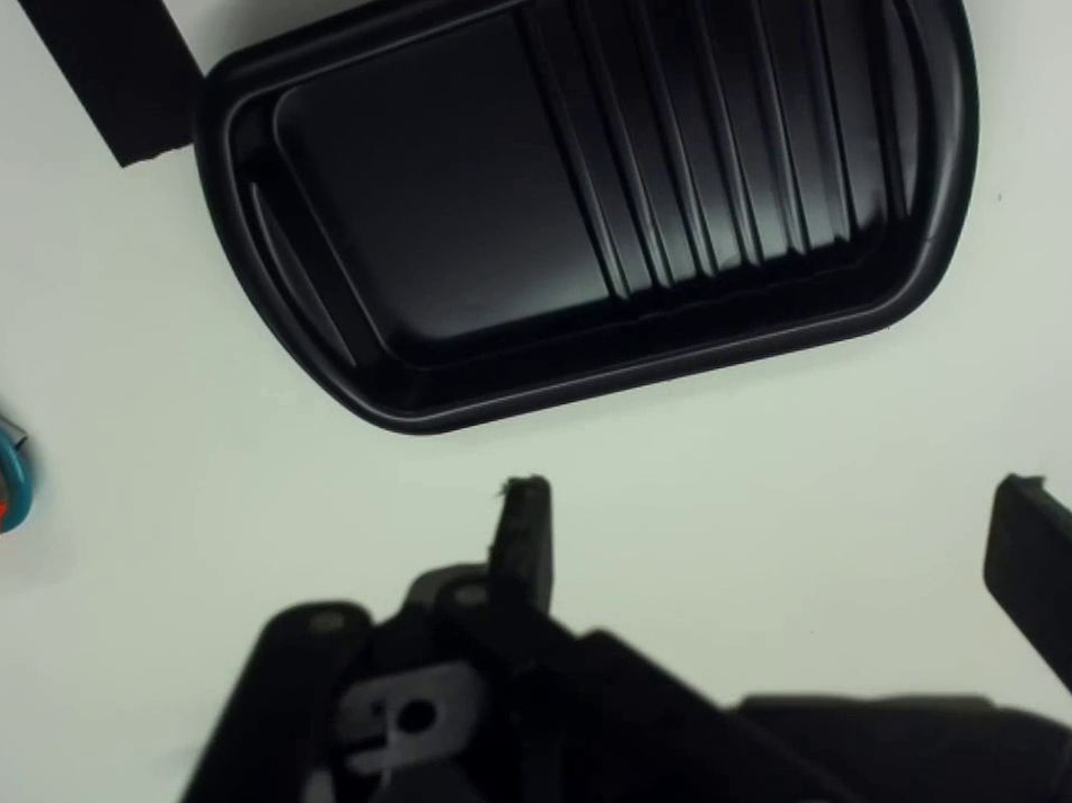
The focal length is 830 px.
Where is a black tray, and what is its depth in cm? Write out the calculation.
Location: (565, 201)
Edges: (213, 216), (963, 216)
Size in pixels = 963 − 213 = 750 px
Real size ≈ 25.6 cm
Distance = focal length × real size / size in pixels = 830 × 25.6 / 750 = 28.3 cm
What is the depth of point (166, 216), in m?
0.325
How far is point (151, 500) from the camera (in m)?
0.408
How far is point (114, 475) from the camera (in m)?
0.401
